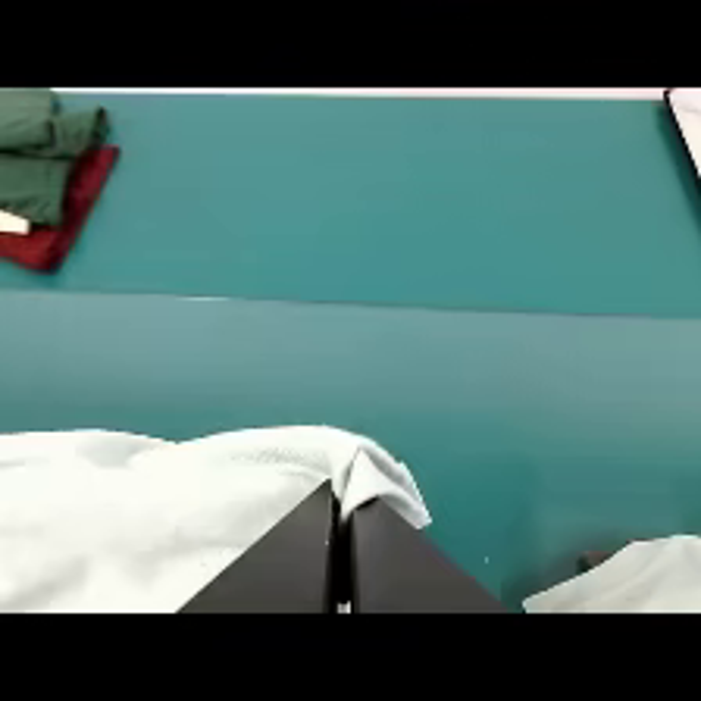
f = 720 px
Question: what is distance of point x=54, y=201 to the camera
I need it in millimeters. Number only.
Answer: 819

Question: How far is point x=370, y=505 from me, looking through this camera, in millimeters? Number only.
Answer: 149

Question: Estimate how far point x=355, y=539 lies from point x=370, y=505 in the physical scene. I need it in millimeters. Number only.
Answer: 13

